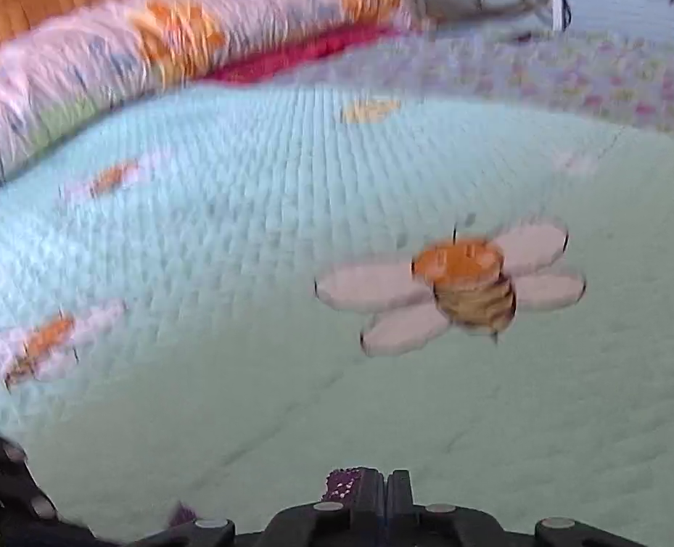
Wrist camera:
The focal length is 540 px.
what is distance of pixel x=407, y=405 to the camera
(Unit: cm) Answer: 27.2 centimetres.
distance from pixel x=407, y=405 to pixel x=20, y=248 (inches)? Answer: 22.1 inches.
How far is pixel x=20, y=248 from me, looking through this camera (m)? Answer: 0.606 metres.
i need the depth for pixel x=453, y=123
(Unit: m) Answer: 0.644 metres.
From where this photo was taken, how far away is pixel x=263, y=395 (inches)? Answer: 11.8 inches.
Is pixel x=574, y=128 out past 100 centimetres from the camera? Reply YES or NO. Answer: NO.
